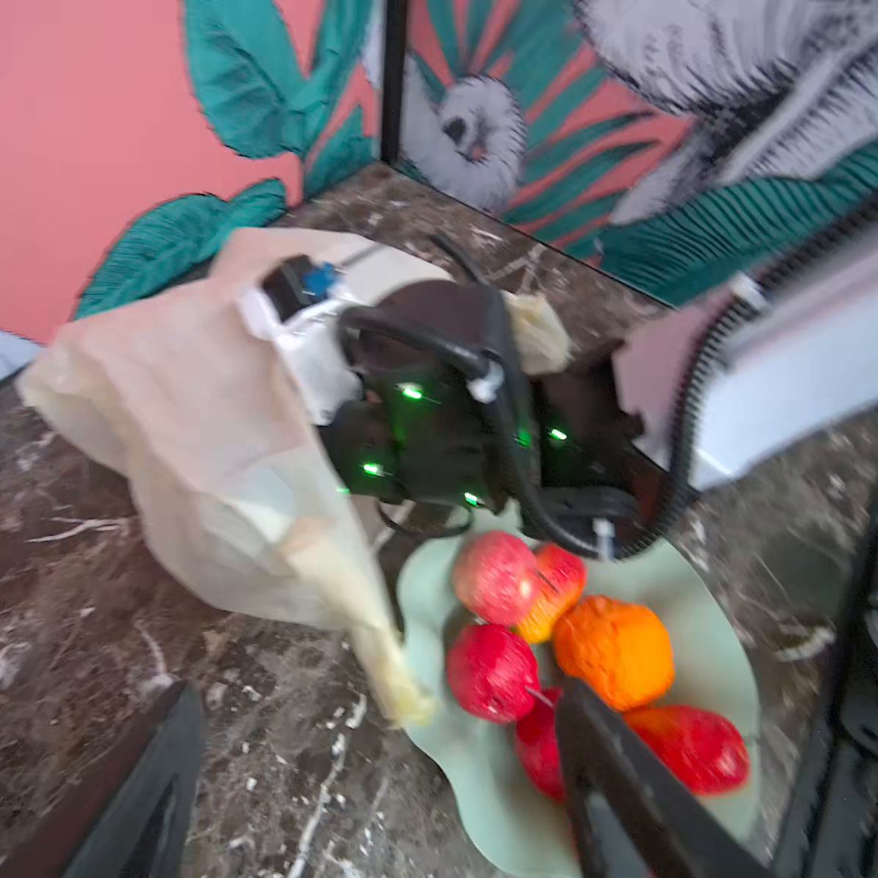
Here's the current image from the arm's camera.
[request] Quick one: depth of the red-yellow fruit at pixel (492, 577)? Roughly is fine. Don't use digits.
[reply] three hundred twenty-two millimetres
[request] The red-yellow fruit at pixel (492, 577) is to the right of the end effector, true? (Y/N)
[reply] Y
